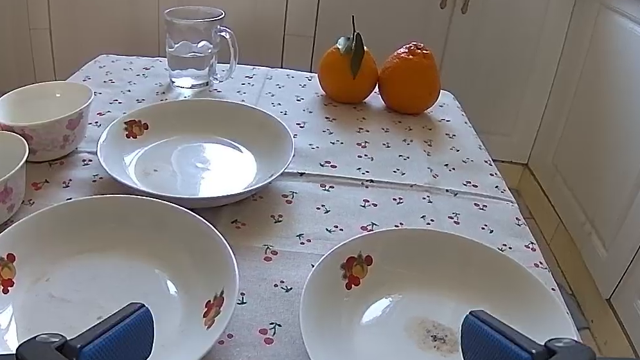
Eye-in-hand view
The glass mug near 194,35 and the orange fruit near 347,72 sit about 8 inches from each other.
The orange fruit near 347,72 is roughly 3 inches across.
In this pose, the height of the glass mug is 4 inches.
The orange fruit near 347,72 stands 3 inches high.
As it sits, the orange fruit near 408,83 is 3 inches tall.
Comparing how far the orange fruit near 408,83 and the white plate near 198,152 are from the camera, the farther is the orange fruit.
